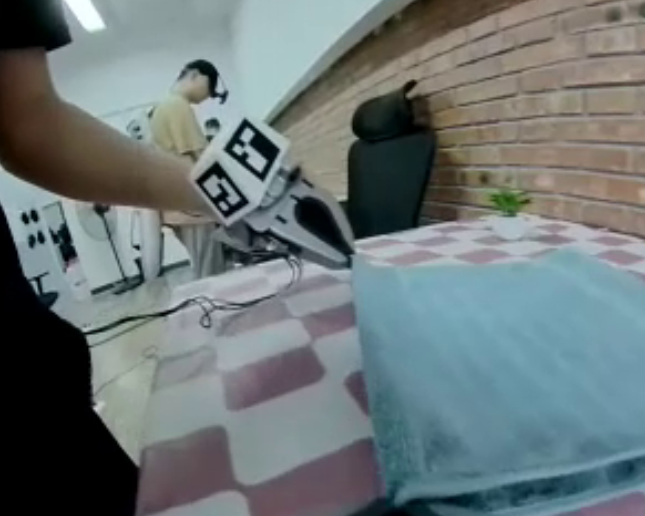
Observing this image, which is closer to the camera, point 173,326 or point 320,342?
point 320,342

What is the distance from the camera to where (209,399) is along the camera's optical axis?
0.828 feet

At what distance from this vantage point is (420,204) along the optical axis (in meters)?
1.003

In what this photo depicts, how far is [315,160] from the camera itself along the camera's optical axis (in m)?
2.382

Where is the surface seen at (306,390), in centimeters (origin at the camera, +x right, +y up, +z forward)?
(-1.4, -9.8, 23.8)

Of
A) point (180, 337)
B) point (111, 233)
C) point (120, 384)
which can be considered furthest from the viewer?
point (111, 233)

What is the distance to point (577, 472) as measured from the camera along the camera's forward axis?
4.17 inches

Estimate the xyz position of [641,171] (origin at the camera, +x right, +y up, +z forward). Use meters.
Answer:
(0.577, 0.205, 0.460)

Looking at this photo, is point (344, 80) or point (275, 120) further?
point (275, 120)

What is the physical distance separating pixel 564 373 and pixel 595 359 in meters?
0.032

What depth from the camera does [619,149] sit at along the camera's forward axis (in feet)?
1.636

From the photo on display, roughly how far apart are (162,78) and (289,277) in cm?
458.0

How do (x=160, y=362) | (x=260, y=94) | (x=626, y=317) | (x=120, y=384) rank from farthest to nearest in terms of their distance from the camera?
(x=260, y=94), (x=120, y=384), (x=160, y=362), (x=626, y=317)

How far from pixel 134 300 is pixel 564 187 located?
159.92 inches

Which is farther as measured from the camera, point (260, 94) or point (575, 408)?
point (260, 94)

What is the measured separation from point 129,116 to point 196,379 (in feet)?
15.575

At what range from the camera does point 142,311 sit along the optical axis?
10.426 ft

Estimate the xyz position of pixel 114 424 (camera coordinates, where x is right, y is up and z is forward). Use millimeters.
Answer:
(-1100, -765, 1494)

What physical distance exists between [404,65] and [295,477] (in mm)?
1337

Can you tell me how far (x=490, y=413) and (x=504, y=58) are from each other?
0.912 m

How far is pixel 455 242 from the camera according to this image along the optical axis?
22.86 inches

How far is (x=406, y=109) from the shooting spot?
1.022 meters

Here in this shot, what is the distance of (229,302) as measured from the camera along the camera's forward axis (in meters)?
0.477
